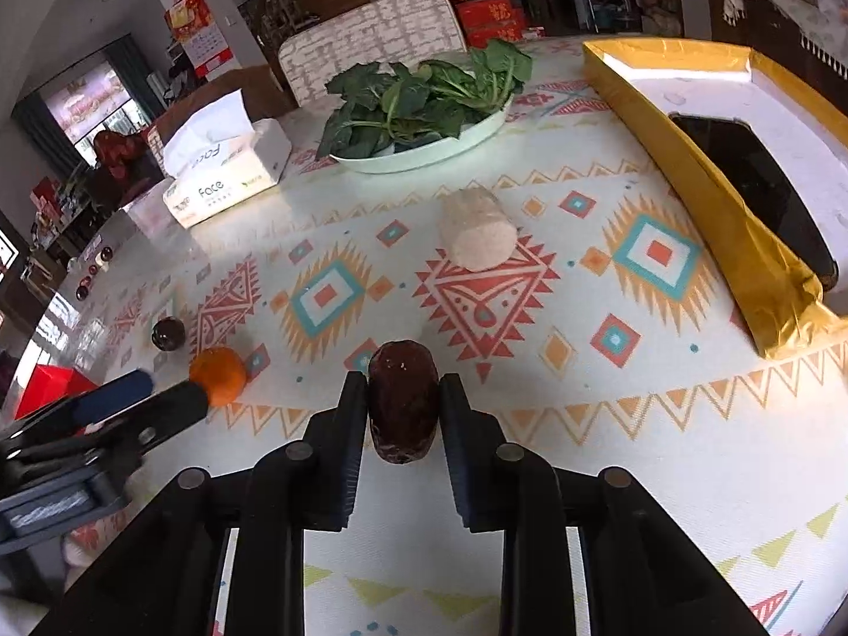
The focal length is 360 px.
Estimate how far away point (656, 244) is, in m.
0.147
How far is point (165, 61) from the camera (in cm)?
457.3
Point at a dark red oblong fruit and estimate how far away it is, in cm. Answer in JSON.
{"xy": [402, 403], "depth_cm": 11.0}
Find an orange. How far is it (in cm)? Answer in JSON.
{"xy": [219, 376], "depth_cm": 16.7}
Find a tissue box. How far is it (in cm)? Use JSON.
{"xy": [223, 177], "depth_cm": 32.9}
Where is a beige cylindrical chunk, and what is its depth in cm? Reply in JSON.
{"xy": [476, 231], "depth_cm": 15.9}
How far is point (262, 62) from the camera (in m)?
2.229
